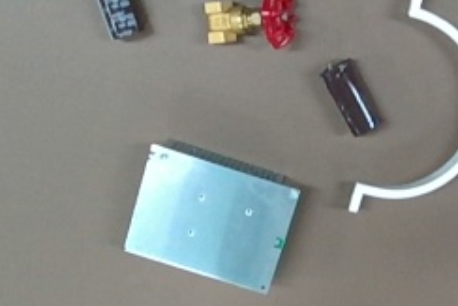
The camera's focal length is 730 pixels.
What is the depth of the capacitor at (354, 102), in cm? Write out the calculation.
Real size ~ 6.8 cm
Edges: (334, 61), (369, 134)
Size in pixels = sqrt((369 - 334)**2 + (134 - 61)**2) = 81 px
Depth = focal length * real size / size in pixels = 730 * 6.8 / 81 = 61.3 cm
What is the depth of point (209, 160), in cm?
61.4
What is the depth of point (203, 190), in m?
0.613
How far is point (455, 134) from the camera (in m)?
0.637
